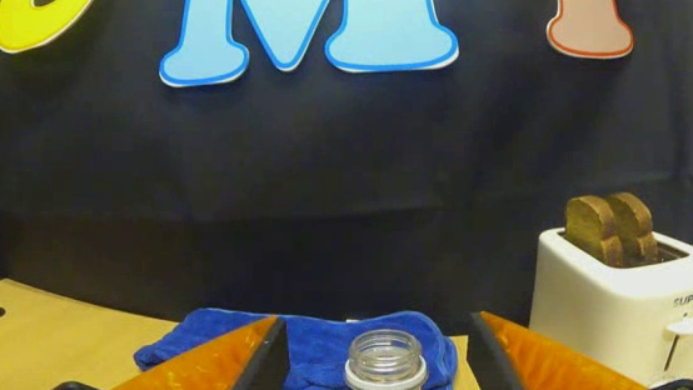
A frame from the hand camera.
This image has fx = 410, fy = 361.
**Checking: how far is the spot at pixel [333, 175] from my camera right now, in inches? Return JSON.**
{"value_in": 16.3}

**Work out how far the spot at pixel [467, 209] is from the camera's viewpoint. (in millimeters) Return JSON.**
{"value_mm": 413}

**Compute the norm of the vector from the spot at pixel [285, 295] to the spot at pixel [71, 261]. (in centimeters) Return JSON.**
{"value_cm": 33.6}

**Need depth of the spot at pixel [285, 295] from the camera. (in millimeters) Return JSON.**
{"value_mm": 447}

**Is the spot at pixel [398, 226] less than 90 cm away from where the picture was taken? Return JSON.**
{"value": true}

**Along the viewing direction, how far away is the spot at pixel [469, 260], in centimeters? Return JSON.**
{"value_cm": 42.3}

